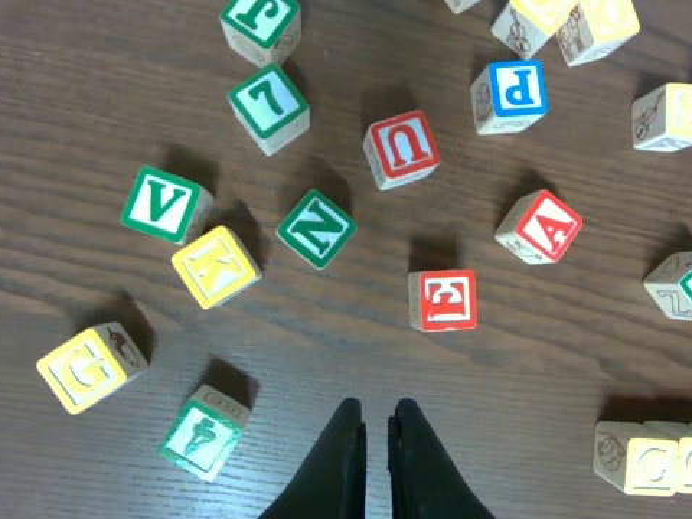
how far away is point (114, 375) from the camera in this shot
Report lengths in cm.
roughly 22.2 cm
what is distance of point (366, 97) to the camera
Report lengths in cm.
roughly 26.7 cm
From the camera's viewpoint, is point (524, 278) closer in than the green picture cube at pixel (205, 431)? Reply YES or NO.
NO
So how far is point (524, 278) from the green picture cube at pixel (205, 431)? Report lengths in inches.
roughly 7.5 in
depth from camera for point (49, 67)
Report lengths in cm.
roughly 25.7 cm
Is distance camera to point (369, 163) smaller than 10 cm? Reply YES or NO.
NO
